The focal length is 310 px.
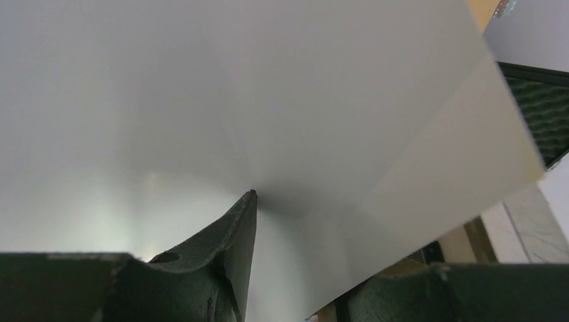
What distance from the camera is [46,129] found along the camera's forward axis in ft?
0.47

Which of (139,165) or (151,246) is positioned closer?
(139,165)

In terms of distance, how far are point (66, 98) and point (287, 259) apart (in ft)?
0.41

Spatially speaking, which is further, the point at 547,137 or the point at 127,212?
the point at 547,137

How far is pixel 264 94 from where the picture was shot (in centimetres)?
13.7

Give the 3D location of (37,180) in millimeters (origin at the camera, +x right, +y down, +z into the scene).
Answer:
(-125, 10, 153)

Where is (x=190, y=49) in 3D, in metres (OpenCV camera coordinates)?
(-0.042, -0.050, 0.135)

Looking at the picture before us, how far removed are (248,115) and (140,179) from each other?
0.07 meters

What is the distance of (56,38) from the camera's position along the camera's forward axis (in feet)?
0.41

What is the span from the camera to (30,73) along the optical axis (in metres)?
0.13

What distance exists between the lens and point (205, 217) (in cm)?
17.9

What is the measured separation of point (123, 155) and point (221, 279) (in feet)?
0.40

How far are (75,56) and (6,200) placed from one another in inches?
3.35

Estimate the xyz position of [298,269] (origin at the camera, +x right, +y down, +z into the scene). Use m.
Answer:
(0.006, 0.047, 0.132)

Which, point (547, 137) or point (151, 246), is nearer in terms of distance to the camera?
point (151, 246)

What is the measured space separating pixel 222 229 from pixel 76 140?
0.10 m

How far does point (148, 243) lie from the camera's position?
7.33 inches

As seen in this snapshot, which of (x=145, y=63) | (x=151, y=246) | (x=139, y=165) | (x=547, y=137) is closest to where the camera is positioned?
(x=145, y=63)

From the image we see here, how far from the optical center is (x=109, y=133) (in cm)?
15.2

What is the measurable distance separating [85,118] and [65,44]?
34 mm

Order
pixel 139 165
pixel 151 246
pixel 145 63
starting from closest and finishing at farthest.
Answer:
pixel 145 63 < pixel 139 165 < pixel 151 246

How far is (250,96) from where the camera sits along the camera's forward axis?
5.51 inches

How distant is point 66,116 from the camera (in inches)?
5.62
